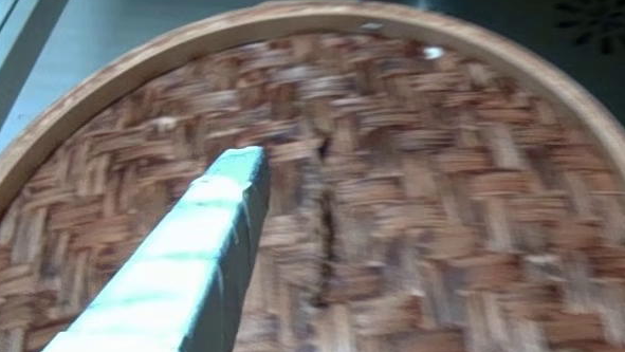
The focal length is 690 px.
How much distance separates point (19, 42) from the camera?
0.54 meters

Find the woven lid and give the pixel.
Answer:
[424,263]

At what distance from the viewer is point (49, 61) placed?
0.56m

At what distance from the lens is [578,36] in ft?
1.65

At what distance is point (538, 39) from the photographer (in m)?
0.51

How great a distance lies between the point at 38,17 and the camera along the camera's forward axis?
0.56m

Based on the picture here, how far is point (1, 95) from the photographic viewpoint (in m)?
0.52
